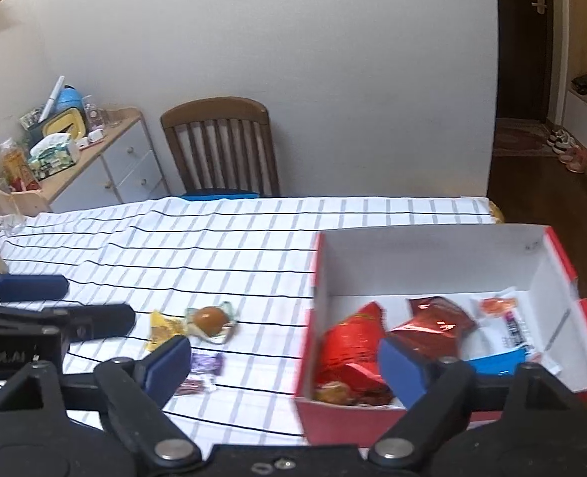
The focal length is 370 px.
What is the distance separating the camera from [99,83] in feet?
3.887

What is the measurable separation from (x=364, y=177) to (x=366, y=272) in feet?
3.099

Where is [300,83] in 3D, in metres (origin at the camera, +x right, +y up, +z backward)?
(0.025, 0.500, -1.138)

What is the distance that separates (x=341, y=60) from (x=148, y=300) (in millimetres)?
932

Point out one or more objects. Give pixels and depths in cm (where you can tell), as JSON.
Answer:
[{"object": "yellow packet", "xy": [164, 327]}, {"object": "purple candy", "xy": [208, 363], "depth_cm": 40.3}, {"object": "red bag", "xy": [352, 349], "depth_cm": 30.3}, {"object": "wrapped round brown pastry", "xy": [210, 318], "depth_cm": 43.3}]

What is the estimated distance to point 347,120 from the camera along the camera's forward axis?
1.197 meters

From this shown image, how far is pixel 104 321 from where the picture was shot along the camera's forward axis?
0.597ft

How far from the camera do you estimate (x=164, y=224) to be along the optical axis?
65.5 centimetres

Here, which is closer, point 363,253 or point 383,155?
point 363,253

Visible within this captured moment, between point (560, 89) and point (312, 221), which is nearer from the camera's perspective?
point (312, 221)

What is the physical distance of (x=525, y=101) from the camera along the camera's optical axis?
7.643ft

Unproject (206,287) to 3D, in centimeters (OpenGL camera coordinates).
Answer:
(-12.2, -6.8, -51.4)

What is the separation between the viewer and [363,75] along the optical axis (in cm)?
109.4

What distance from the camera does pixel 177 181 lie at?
1.424 meters

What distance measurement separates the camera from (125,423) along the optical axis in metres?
0.061

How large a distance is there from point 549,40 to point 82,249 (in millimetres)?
3049

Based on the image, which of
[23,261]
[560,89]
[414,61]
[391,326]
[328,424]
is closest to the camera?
[328,424]

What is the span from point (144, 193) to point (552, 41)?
286.5 centimetres
